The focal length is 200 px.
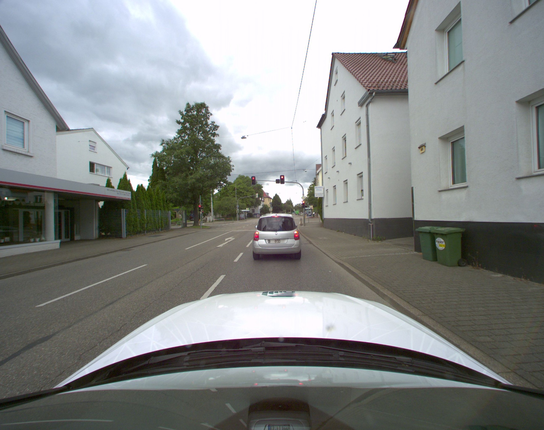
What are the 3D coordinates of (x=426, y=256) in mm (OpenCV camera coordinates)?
(4229, 1178, 5717)

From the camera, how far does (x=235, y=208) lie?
171 ft

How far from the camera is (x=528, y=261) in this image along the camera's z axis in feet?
12.5

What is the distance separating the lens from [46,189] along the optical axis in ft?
30.9

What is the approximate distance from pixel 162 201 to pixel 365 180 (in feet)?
64.8

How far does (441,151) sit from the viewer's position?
5.83 meters

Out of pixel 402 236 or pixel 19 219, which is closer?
pixel 402 236

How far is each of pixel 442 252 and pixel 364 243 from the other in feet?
13.5

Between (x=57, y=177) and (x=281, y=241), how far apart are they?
1225cm

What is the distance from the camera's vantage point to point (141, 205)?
1695 centimetres

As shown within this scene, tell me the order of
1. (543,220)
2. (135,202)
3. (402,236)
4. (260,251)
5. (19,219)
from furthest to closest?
(135,202), (19,219), (402,236), (260,251), (543,220)

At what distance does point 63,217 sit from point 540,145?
21871mm

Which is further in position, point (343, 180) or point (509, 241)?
point (343, 180)

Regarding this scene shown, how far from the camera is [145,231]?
17508 millimetres

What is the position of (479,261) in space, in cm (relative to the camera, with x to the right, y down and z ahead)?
(473, 108, 472)

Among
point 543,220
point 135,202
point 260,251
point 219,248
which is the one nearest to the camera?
point 543,220

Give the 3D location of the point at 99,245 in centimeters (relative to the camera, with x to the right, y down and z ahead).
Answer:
(-991, 177, 1143)

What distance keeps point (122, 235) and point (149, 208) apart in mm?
3860

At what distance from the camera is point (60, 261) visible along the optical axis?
7693 mm

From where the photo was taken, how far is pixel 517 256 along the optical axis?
3977 mm

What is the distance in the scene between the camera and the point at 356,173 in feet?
38.6

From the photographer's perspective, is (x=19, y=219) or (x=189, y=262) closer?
(x=189, y=262)

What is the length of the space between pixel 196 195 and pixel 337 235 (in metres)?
21.6
